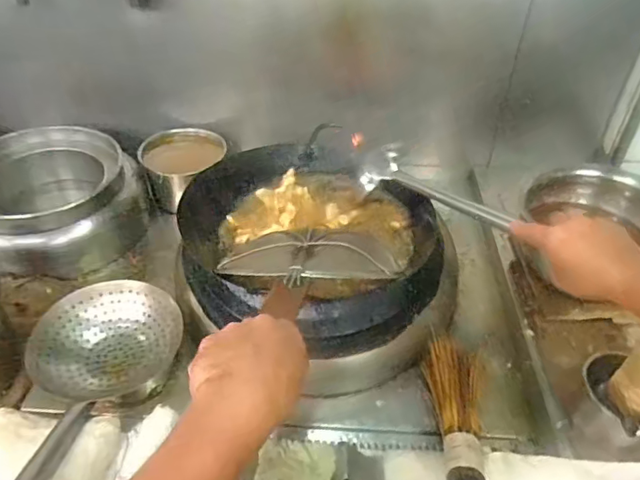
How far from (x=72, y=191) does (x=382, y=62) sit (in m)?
0.74

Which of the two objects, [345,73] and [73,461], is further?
[345,73]

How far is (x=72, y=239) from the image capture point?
3.478 feet

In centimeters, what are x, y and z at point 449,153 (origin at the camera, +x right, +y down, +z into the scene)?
(31.2, -20.8, 124.8)

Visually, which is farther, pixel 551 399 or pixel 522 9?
pixel 522 9

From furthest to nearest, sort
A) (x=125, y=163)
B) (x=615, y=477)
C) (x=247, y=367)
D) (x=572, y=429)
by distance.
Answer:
1. (x=125, y=163)
2. (x=572, y=429)
3. (x=615, y=477)
4. (x=247, y=367)

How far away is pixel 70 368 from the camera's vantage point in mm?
853

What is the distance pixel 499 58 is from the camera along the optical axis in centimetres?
109.3

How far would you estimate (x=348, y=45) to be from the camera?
1138mm

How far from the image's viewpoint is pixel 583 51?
1161mm

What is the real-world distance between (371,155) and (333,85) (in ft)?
0.80

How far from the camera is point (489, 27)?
1060mm

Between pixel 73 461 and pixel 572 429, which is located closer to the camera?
pixel 73 461

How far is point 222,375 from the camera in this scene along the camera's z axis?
360mm

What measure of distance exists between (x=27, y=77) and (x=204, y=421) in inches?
49.11

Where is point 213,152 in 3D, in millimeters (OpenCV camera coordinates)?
(-237, -196, 1171)

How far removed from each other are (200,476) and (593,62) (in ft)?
3.98

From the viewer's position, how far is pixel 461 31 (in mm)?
1081

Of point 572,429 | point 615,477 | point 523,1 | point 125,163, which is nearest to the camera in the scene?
point 615,477

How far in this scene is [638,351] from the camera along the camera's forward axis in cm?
68.0

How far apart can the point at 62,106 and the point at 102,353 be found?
28.93 inches

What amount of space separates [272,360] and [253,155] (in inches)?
27.03

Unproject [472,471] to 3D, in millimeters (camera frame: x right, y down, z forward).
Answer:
(191, 291, 648)
